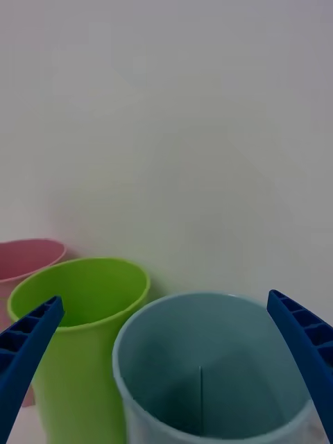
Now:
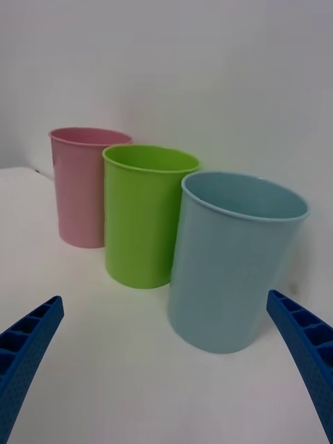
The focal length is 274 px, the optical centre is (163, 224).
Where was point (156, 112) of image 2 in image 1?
[88, 213]
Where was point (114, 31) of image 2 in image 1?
[26, 129]
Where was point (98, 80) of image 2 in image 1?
[20, 183]
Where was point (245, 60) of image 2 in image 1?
[176, 145]
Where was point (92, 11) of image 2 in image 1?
[0, 112]
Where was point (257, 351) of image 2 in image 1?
out of view
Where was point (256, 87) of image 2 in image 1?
[197, 175]
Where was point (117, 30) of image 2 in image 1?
[28, 128]
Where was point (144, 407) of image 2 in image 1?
out of view
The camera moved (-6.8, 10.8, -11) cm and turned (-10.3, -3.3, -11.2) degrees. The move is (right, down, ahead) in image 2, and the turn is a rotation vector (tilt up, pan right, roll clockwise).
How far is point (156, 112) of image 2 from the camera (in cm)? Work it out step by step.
Same point in image 1: (88, 213)
Lens distortion: small
Corrected for the turn = (88, 213) rotated by (10.3, 3.3, 11.2) degrees = (111, 150)
Parallax in x = 111 - 156 = -45 px
Pixels from centre = 111 - 163 = -52 px
Depth = (focal length * move right - pixels from centre * move ahead) / parallax = (274 * (-6.8) - (-52) * (-11)) / (-45) = (-1863.2 - 572) / (-45) = -2435.2 / (-45) = 54.1 cm
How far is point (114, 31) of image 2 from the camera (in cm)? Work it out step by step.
Same point in image 1: (26, 129)
Lens distortion: too large to triangulate
Estimated depth ~ 55.1 cm
